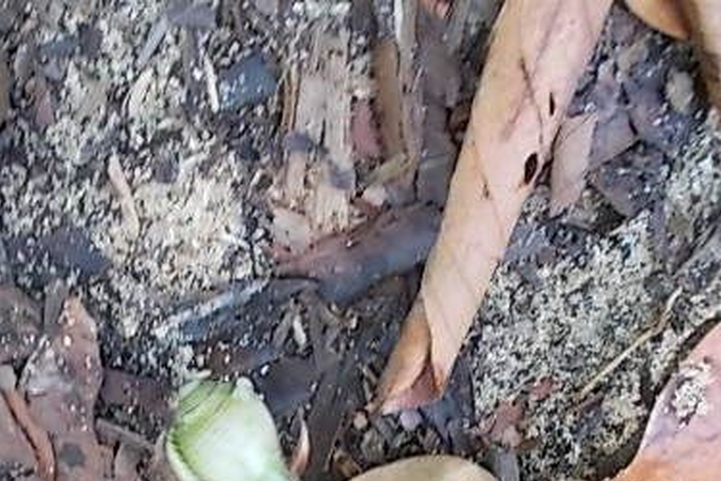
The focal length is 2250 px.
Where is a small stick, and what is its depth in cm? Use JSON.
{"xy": [629, 349], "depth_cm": 50.9}
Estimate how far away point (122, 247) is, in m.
0.507
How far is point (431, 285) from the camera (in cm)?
49.8
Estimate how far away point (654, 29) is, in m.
0.487
